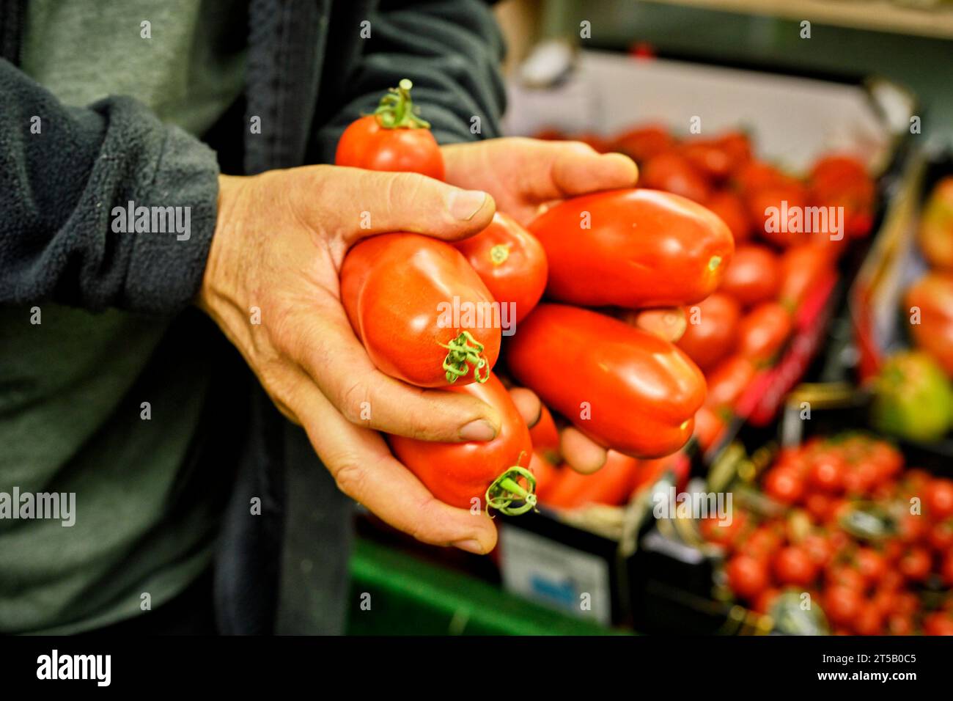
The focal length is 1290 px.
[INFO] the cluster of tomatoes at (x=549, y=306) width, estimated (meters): 0.144
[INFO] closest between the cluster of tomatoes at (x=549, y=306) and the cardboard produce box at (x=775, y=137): cluster of tomatoes
